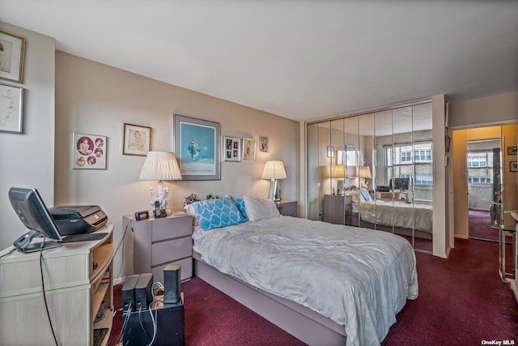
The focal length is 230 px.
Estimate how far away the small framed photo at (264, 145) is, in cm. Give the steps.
Edge pixels: (263, 136), (263, 152)
Actual size: about 32.0 cm
Apparent size = 152 - 136 = 16 px
Depth = focal length * actual size / apparent size = 230 * 32.0 / 16 = 460.0 cm
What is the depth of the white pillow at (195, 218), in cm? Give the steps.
Edge pixels: (193, 202), (193, 230)
Actual size: about 35.5 cm
Apparent size = 230 - 202 = 28 px
Depth = focal length * actual size / apparent size = 230 * 35.5 / 28 = 291.6 cm
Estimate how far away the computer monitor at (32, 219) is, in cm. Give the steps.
Edge pixels: (33, 188), (33, 252)
Actual size: about 34.1 cm
Apparent size = 252 - 188 = 64 px
Depth = focal length * actual size / apparent size = 230 * 34.1 / 64 = 122.5 cm
